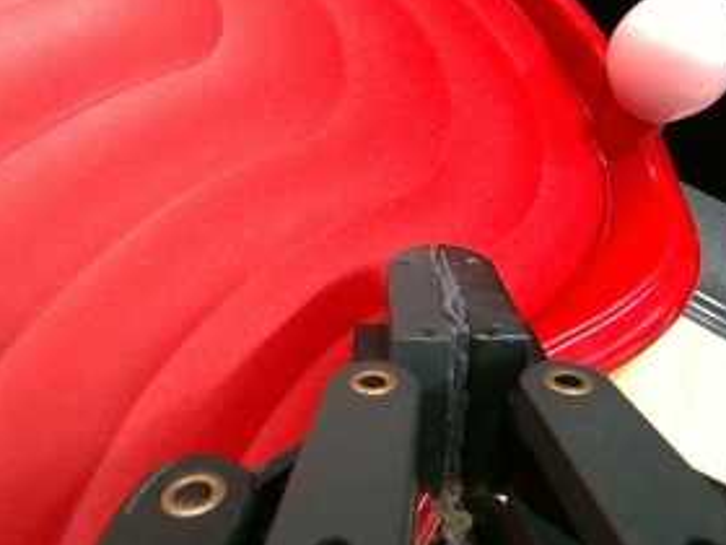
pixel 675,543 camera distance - 5cm
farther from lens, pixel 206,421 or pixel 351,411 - pixel 206,421
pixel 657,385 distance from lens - 47cm
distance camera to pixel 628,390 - 46cm
